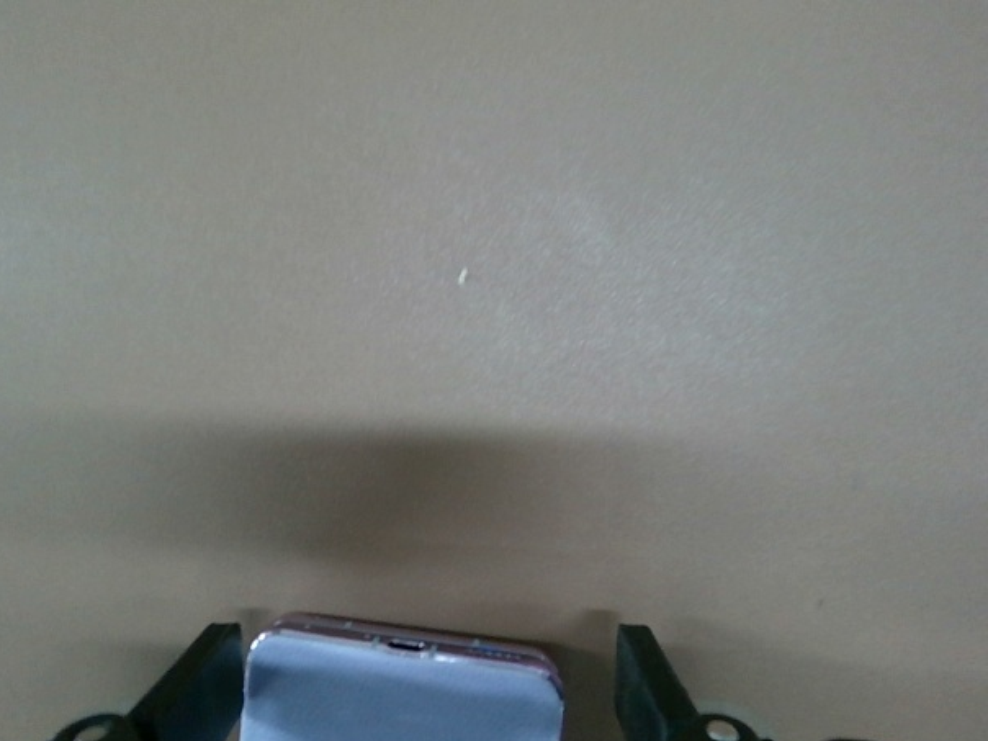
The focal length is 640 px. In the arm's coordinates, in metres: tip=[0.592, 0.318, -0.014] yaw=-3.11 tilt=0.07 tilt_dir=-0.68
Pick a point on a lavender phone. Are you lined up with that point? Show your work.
Lavender phone: pixel (354, 702)
Going straight down, the gripper lands at: (429, 639)
Gap right in the picture ≈ -0.015 m
Gap up in the picture ≈ -0.007 m
Picture right, in the arm's axes = (cos(yaw), sin(yaw)) = (cos(-3.11), sin(-3.11)) = (-1.000, -0.032)
Picture up, in the arm's axes = (-sin(yaw), cos(yaw)) = (0.032, -1.000)
Move = gap right * picture right + gap up * picture up = -0.015 * (-1.000, -0.032) + (-0.007) * (0.032, -1.000) = (0.015, 0.007) m
New position = tip + move = (0.592, 0.318) + (0.015, 0.007) = (0.607, 0.325) m
Distance to move = sqrt(0.015^2 + 0.007^2) = 0.017 m
Lined up (within 0.02 m)? 0.017 < 0.02, so yes
